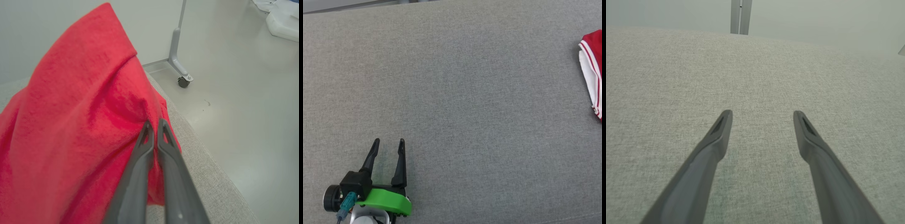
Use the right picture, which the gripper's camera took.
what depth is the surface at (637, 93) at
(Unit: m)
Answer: That's 0.157 meters.
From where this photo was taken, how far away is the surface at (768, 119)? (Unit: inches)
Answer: Depth: 6.3 inches.
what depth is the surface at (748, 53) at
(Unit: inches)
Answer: Approximately 10.0 inches.
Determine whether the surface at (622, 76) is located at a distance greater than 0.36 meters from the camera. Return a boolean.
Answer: False
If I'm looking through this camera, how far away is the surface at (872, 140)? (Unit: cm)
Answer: Roughly 16.1 centimeters from the viewpoint.
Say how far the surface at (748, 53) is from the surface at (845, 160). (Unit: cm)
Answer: Estimated: 20.9 centimeters.
